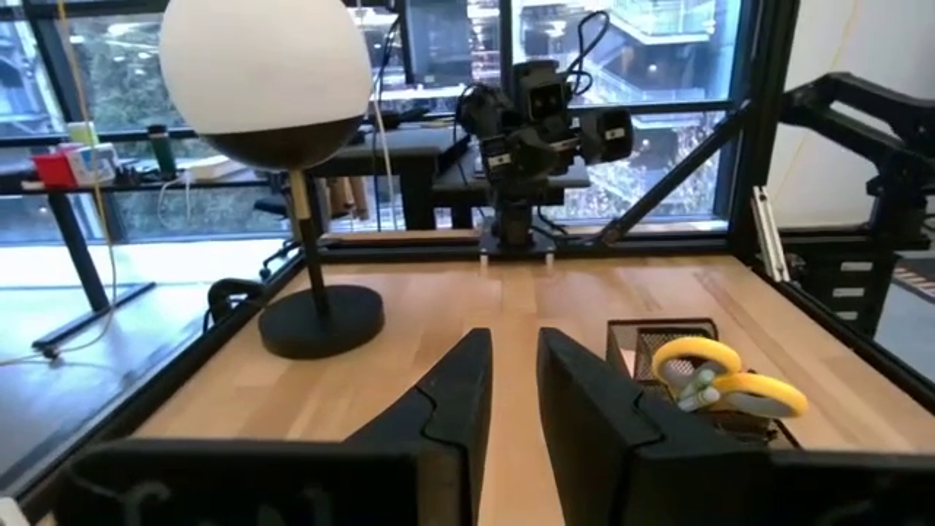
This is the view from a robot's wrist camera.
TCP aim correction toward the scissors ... 5.5 inches to the right, 3.7 inches down
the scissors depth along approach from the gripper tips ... 4.6 inches
